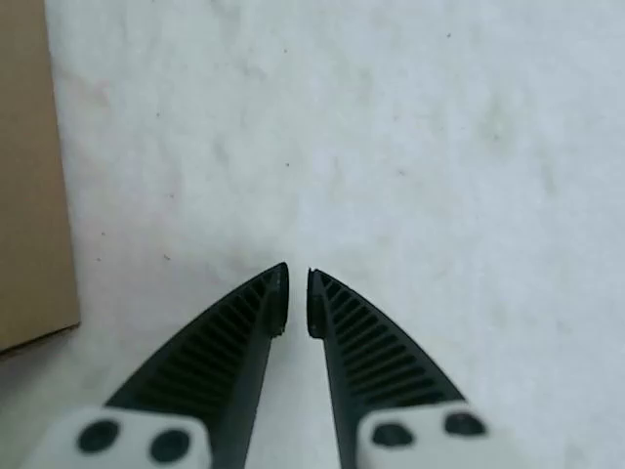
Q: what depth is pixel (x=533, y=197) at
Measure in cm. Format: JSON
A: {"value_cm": 19.6}
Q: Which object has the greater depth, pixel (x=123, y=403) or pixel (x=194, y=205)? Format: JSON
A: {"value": "pixel (x=194, y=205)"}
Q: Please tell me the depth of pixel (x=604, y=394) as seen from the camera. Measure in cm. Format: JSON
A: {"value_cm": 18.9}
